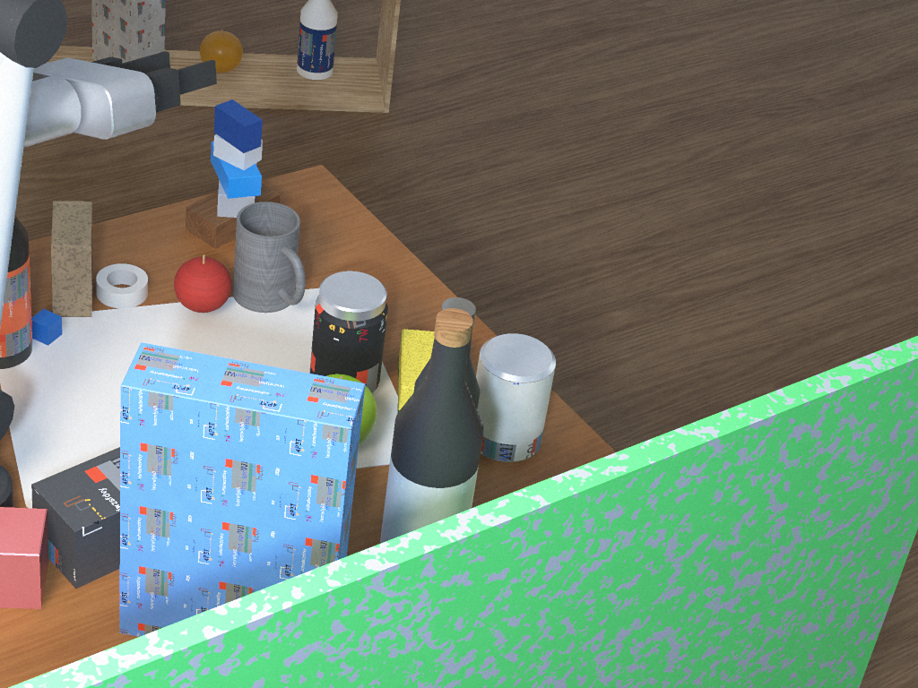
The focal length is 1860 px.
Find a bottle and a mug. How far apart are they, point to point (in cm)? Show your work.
Bottle: pixel (436, 438), depth ≈ 154.5 cm
Mug: pixel (267, 258), depth ≈ 193.2 cm
Offset in the image plane ≈ 24.5 cm
Depth offset = 193.2 - 154.5 = 38.7 cm
Distance = √(offset in the image plane² + depth offset²) = √(24.5² + 38.7²) = 45.8 cm
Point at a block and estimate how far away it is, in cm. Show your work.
Pixel: (238, 125)
Opposite edges: (215, 110), (260, 141)
Apparent size = √((260 - 215)² + (141 - 110)²) = 55 px
Actual size ≈ 6.0 cm
Depth = focal length × actual size / apparent size = 1860 × 6.0 / 55 = 202.9 cm
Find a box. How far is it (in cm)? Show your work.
Pixel: (72, 258)
Opposite edges: (71, 202), (71, 316)
Apparent size = 316 - 202 = 114 px
Actual size ≈ 11.9 cm
Depth = focal length × actual size / apparent size = 1860 × 11.9 / 114 = 194.2 cm
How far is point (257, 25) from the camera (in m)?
3.684
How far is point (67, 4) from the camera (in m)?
3.662
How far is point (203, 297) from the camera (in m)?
1.931
